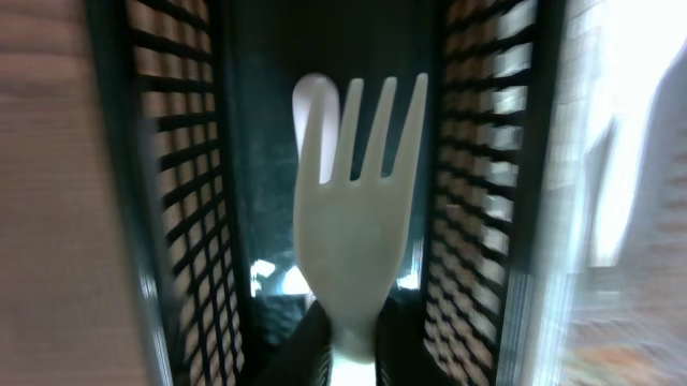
> Which would the camera see as farther away: point (463, 253) or point (142, 370)?
(1) point (142, 370) (2) point (463, 253)
1
> Taking 40 cm as the threshold, is point (394, 39) beyond it from the camera?
(1) No (2) Yes
1
> What's the camera depth reading for point (104, 295)?
(1) 55 cm (2) 19 cm (3) 39 cm (4) 27 cm
2
> Looking at this photo, would you say point (459, 121) is nearer to the camera than point (579, 370)?
(1) No (2) Yes
2
